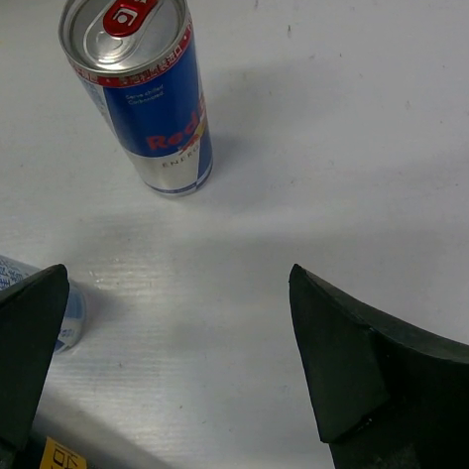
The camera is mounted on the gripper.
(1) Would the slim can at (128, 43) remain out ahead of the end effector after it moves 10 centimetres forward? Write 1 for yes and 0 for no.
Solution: 0
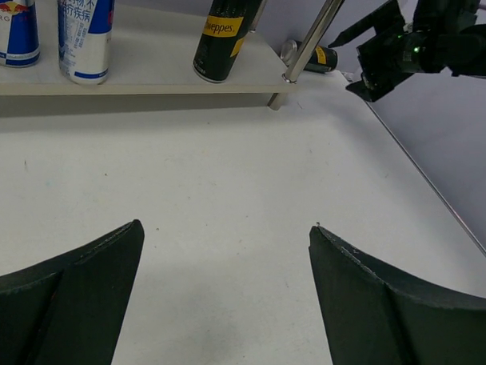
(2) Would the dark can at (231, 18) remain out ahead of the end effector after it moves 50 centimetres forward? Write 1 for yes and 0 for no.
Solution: 0
